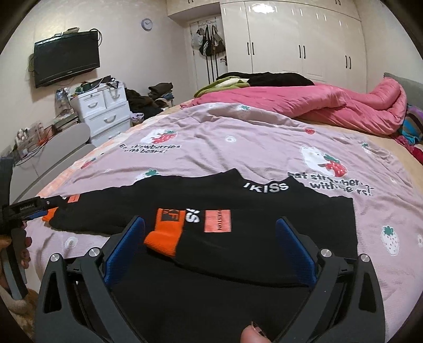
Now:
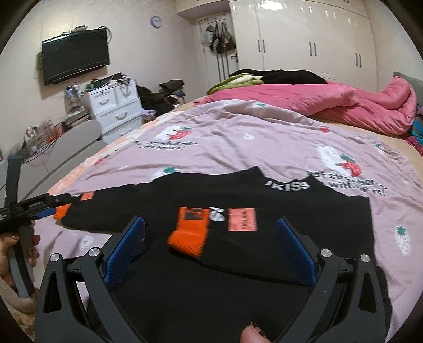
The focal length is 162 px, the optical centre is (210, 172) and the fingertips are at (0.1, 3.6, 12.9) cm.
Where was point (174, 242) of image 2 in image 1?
[150, 242]
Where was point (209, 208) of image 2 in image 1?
[185, 210]
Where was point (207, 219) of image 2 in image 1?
[182, 221]
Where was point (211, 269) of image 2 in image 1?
[184, 269]
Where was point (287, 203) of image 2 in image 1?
[268, 204]
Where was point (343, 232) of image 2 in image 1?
[324, 233]
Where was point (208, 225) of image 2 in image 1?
[183, 226]
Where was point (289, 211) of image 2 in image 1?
[272, 212]
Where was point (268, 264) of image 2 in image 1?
[241, 265]
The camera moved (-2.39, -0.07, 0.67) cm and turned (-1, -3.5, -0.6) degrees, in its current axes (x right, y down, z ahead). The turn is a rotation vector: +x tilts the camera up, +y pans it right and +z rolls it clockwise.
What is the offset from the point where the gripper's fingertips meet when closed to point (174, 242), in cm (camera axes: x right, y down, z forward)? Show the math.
In image 1: (150, 242)
Lens distortion: too large to triangulate
Depth ≈ 20.3 cm
Right of the camera ≈ -5.0 cm
Down from the camera ≈ 9.5 cm
From the fingertips = (right, down, depth) - fingertips = (-5.0, 9.5, 20.3) - (0.1, 3.6, 12.9) = (-5.1, 5.9, 7.4) cm
Would closing now pinch that exact spot? no
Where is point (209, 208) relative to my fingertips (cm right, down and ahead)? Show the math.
In image 1: (185, 210)
Lens distortion: small
Without the rotation = (185, 210) rotated by (1, 3.5, 0.6) degrees = (195, 207)
Parallax in x = 195 - 209 = -14 px
Pixels from centre = 195 - 210 = -15 px
Depth = (focal length × move right - pixels from centre × move ahead) / parallax = (162 × (-2.39) - (-15) × 0.67) / (-14) = (-387.18 - (-10.05)) / (-14) = -377.13 / (-14) = 26.9 cm
Right of the camera = (x - centre x) × depth / focal length = (209 - 210) × 26.9 / 162 = -0.2 cm
Down from the camera = (y - centre y) × depth / focal length = (208 - 172) × 26.9 / 162 = 6.0 cm
From the fingertips = (right, down, depth) - fingertips = (-0.2, 6.0, 26.9) - (0.1, 3.6, 12.9) = (-0.3, 2.4, 14.0) cm
Would closing now pinch that exact spot? no
